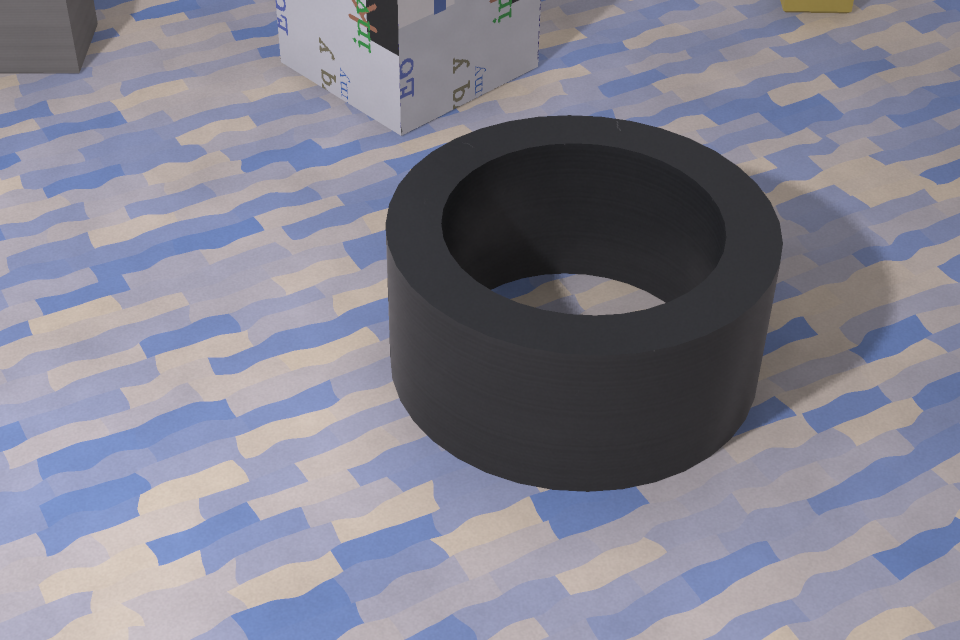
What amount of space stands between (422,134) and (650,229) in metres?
0.112

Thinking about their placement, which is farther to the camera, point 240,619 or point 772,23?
point 772,23

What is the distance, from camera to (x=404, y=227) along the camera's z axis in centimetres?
38.7

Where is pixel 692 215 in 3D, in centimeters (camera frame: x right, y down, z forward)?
(6.0, -3.0, 41.2)

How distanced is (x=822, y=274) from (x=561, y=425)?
128 millimetres

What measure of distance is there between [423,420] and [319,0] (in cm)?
18.1

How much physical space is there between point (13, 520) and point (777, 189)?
26.3 cm

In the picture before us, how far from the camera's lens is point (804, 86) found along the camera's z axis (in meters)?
0.535

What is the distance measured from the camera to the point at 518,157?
41.7cm

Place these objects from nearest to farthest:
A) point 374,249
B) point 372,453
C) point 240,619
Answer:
point 240,619, point 372,453, point 374,249

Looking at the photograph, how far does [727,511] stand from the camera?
0.376 meters

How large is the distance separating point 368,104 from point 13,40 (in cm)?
13.2

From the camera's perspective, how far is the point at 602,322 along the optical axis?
359 millimetres

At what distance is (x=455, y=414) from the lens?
37.9 cm

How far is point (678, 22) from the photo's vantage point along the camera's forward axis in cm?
56.9

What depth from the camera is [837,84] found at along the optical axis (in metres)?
0.536

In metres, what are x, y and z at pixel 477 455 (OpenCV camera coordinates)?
(-0.001, 0.036, 0.383)

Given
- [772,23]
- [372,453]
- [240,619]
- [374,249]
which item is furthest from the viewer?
[772,23]

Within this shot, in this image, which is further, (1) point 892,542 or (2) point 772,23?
(2) point 772,23

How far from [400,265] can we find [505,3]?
169 mm

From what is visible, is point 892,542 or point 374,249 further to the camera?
point 374,249

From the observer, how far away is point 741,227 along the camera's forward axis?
0.389m

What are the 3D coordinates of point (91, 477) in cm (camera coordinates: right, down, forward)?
(-10.2, 4.1, 38.2)
